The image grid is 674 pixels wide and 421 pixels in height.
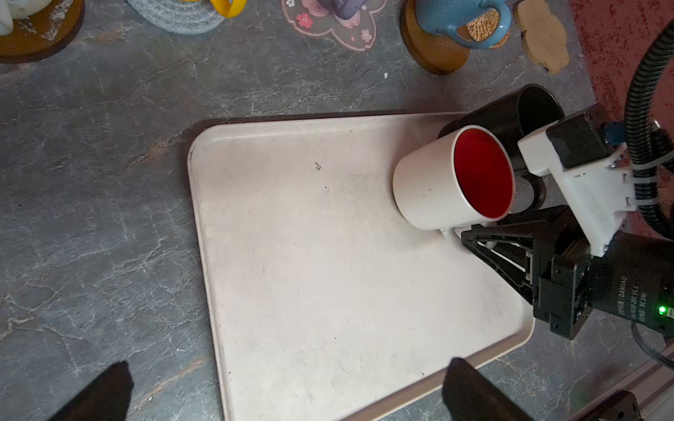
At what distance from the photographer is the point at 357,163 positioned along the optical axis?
34.9 centimetres

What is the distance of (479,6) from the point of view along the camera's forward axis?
36.0 centimetres

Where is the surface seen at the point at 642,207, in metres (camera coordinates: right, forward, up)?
(0.195, 0.242, 0.003)

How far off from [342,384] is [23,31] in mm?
380

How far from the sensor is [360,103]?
36.7 centimetres

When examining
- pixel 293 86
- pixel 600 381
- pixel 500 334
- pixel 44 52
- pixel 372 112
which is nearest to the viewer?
pixel 44 52

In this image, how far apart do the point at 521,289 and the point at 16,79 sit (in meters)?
0.443

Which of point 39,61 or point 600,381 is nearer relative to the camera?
point 39,61

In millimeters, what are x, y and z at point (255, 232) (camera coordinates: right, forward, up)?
(-75, 282, -19)

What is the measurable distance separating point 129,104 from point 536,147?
0.321 meters

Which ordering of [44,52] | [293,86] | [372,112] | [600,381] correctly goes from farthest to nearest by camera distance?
1. [600,381]
2. [372,112]
3. [293,86]
4. [44,52]

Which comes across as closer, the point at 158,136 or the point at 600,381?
the point at 158,136

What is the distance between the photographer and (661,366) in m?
0.585

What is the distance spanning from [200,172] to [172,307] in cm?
10.7

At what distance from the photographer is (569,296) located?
0.853 ft

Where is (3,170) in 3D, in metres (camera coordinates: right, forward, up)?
(-0.241, 0.194, 0.027)

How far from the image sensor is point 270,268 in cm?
28.5

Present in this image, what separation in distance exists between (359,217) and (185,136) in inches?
7.37

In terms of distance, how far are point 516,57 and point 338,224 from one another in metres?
0.411

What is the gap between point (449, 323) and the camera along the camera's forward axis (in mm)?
383

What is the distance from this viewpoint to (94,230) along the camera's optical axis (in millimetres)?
220

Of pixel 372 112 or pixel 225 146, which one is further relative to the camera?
pixel 372 112

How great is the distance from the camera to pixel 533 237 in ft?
0.927
